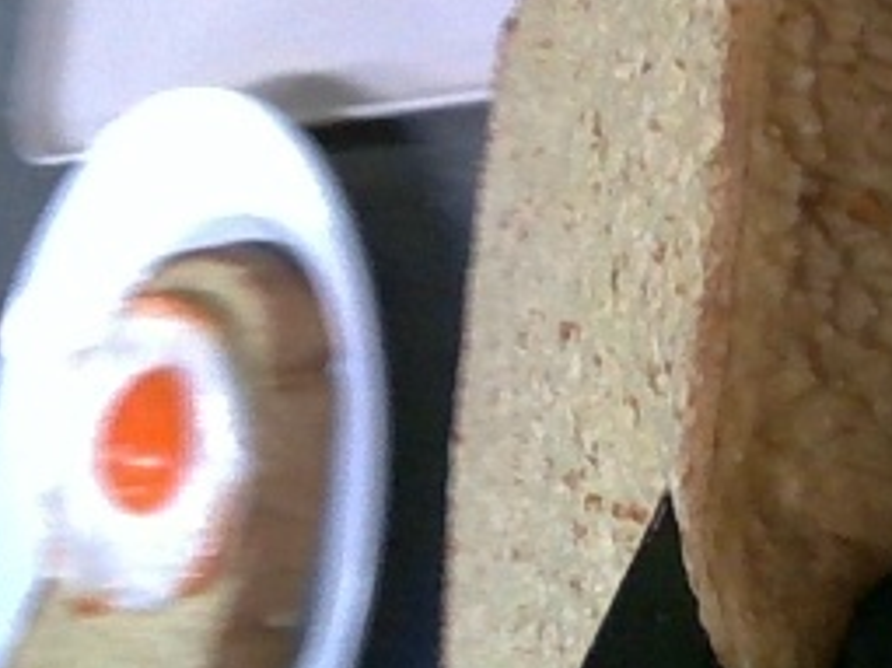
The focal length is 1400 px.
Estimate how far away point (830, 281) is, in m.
0.08
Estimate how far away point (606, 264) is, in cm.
11.9
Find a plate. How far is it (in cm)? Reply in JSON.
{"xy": [190, 169], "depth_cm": 41.8}
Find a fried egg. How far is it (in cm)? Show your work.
Position in the image: (159, 410)
Edge pixels: (131, 606), (171, 297)
Apparent size = √((171 - 131)² + (606 - 297)²) = 312 px
Actual size ≈ 8.5 cm
Depth = focal length × actual size / apparent size = 1400 × 8.5 / 312 = 38.1 cm
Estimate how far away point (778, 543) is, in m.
0.08
